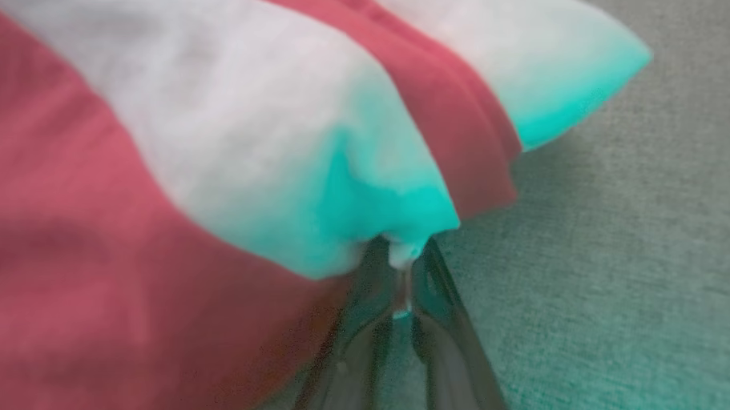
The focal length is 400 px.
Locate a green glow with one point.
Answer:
[386, 205]

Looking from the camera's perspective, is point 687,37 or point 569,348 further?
point 687,37

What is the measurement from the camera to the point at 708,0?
12.5 centimetres

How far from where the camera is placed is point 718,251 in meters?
0.078

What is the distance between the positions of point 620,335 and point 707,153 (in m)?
0.055

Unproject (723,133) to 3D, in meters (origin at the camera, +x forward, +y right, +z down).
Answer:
(0.093, 0.093, -0.019)

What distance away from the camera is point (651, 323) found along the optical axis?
0.075m

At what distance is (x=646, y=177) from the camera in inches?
3.67

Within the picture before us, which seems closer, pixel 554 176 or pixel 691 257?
pixel 691 257

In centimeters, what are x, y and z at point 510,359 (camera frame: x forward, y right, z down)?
(8.1, 3.1, 3.3)

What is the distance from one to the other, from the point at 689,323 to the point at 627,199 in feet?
0.104

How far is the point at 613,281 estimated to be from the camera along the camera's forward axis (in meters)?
0.082

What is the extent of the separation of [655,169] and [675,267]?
2.7 cm

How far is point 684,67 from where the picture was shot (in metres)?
0.110

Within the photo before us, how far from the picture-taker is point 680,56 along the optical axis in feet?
0.370

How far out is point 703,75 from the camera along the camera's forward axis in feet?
0.347

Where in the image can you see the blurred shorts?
(84, 232)

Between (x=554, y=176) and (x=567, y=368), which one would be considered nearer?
(x=567, y=368)

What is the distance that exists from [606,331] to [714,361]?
2.0 centimetres
